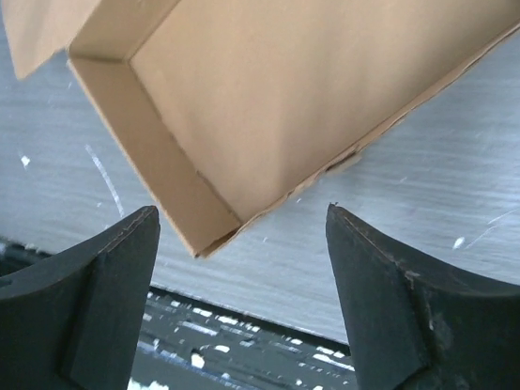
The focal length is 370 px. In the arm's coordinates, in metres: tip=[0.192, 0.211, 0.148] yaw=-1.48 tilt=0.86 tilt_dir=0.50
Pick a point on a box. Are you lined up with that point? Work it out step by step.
Box: at (240, 63)
Where the gripper would land if lowered vertically: (317, 175)
Offset right in the image: about -0.062 m
Offset up in the image: about 0.084 m
Image right, in the arm's axes = (cos(yaw), sin(yaw)) = (cos(-1.48), sin(-1.48)) = (0.091, -0.996)
Image up, in the arm's axes = (-sin(yaw), cos(yaw)) = (0.996, 0.091)
Move = offset right * image right + offset up * image up = -0.062 * (0.091, -0.996) + 0.084 * (0.996, 0.091) = (0.078, 0.069) m
Goal = tip + move = (0.192, 0.211) + (0.078, 0.069) = (0.270, 0.280) m
Distance to move = sqrt(0.078^2 + 0.069^2) = 0.104 m
Lined up (within 0.02 m)? 0.104 >= 0.02, so no
